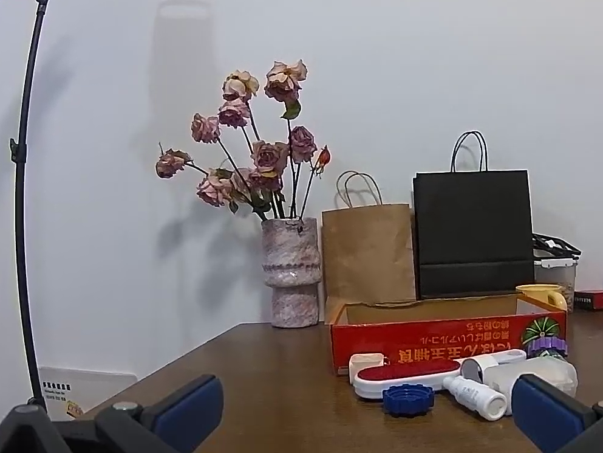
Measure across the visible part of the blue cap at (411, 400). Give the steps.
Actual size ≈ 5.1 cm
Endpoints: (382, 400), (433, 400)
Size in pixels = 433 − 382 = 51 px
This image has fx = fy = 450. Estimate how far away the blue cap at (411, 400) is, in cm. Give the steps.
Distance = focal length × actual size / size in pixels = 450 × 5.1 / 51 = 45.0 cm
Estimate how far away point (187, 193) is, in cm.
109.5
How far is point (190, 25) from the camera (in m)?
1.070
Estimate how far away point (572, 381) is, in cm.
42.6
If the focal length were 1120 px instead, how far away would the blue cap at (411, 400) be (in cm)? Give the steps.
Distance = focal length × actual size / size in pixels = 1120 × 5.1 / 51 = 112.0 cm
